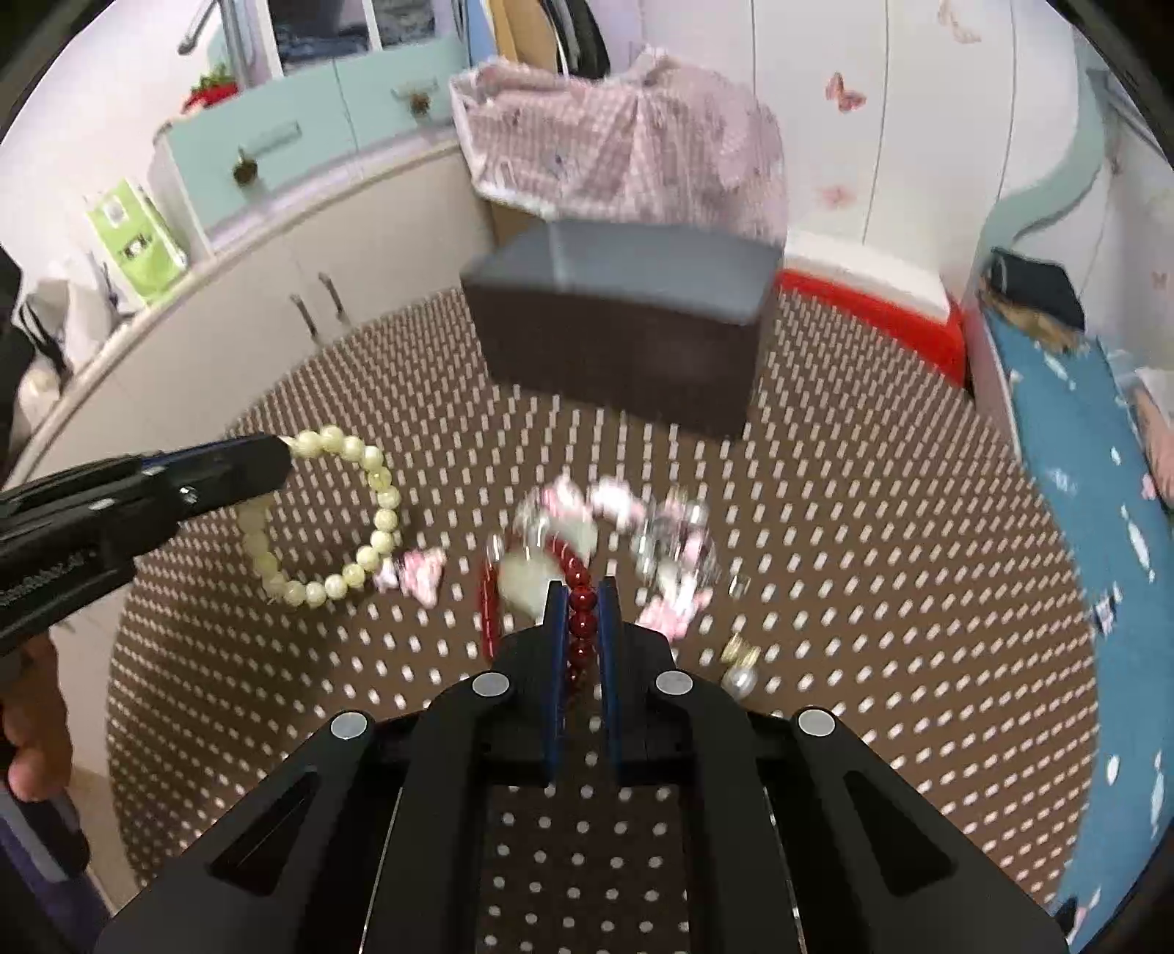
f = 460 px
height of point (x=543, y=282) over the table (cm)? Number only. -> 6.9
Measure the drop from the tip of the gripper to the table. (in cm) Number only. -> 3.0
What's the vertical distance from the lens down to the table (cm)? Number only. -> 15.3
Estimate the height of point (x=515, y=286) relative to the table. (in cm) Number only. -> 6.6
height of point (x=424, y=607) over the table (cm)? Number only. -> 0.0
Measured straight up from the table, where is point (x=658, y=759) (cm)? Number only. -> 7.3
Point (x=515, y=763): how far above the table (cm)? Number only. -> 7.7
